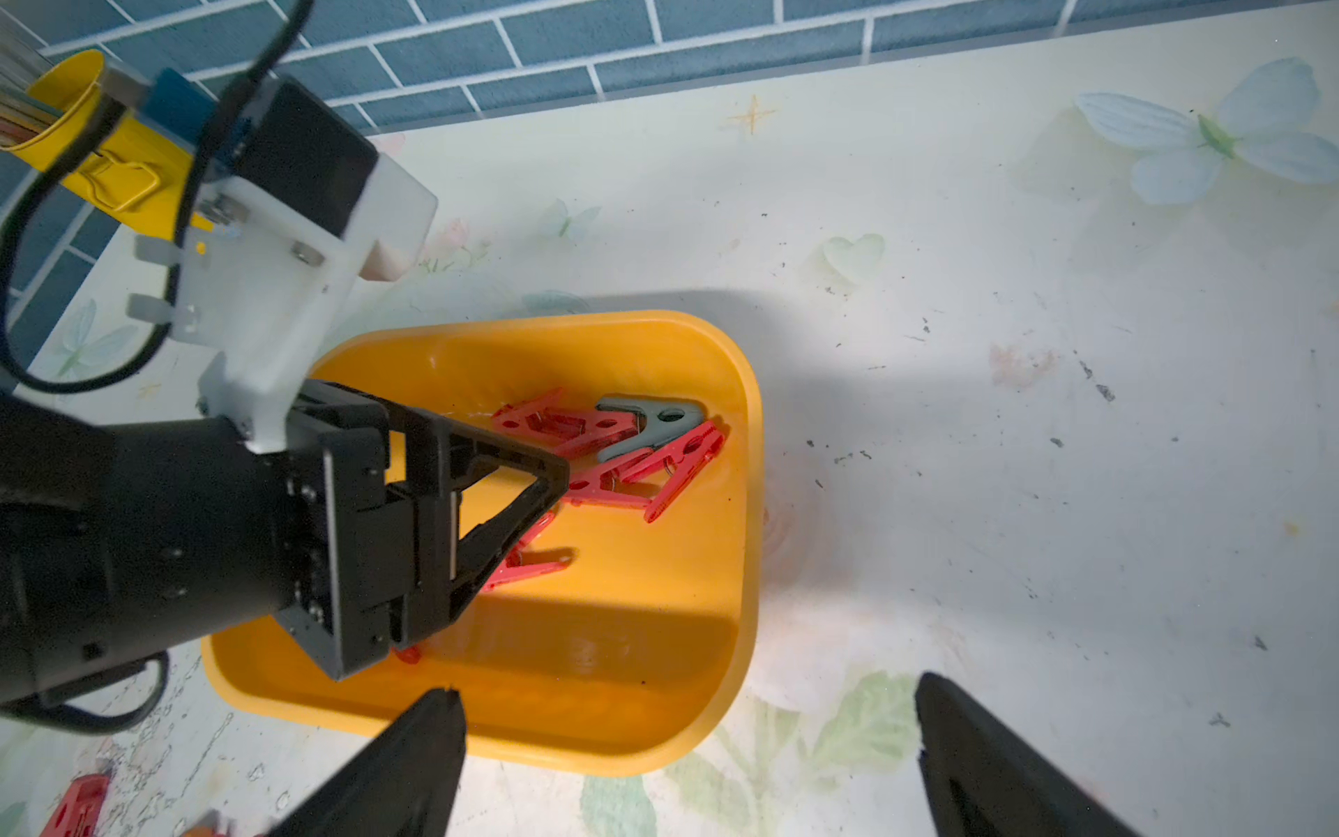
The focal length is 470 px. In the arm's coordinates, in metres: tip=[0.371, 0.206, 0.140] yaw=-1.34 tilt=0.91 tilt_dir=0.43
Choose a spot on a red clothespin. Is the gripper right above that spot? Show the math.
Red clothespin: pixel (694, 448)
Where the gripper would land: (725, 687)
Offset right in the image ≈ -0.019 m
Offset up in the image ≈ 0.101 m
Image right, in the arm's axes = (cos(yaw), sin(yaw)) = (cos(-1.34), sin(-1.34)) = (0.229, -0.973)
Image up, in the arm's axes = (-sin(yaw), cos(yaw)) = (0.973, 0.229)
Move = offset right × image right + offset up × image up = -0.019 × (0.229, -0.973) + 0.101 × (0.973, 0.229) = (0.094, 0.042) m
Target = tip + move = (0.371, 0.206) + (0.094, 0.042) = (0.465, 0.248) m
Length of the move = √(0.094² + 0.042²) = 0.103 m
Lined up (within 0.02 m)? 0.103 ≥ 0.02, so no
